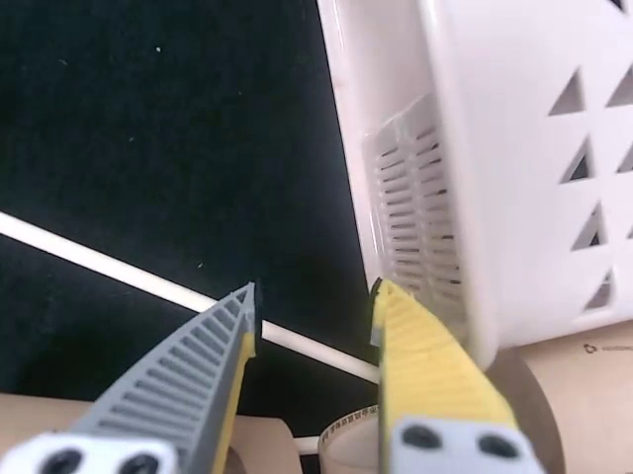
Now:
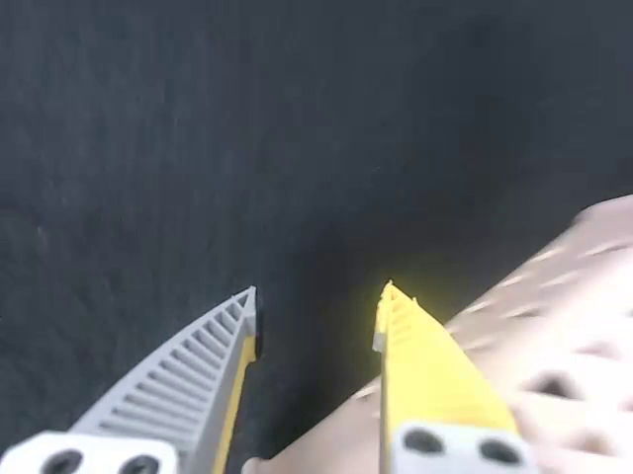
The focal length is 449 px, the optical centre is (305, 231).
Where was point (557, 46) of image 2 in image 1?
out of view
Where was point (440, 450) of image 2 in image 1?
on the gripper
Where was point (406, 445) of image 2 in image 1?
on the gripper
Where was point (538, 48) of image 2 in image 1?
out of view
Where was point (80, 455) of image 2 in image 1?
on the gripper
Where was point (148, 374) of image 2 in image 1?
on the gripper
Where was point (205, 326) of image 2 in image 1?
on the gripper
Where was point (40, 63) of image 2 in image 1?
out of view
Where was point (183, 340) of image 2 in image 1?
on the gripper
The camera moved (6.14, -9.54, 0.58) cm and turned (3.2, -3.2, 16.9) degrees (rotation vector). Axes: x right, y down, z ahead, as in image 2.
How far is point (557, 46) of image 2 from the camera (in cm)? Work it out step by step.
Match in image 1: out of view, so can't triangulate
Depth ≈ 20.2 cm
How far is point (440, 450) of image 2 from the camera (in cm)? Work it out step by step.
Match in image 1: it moves with the camera, so can't triangulate
Depth ≈ 7.4 cm
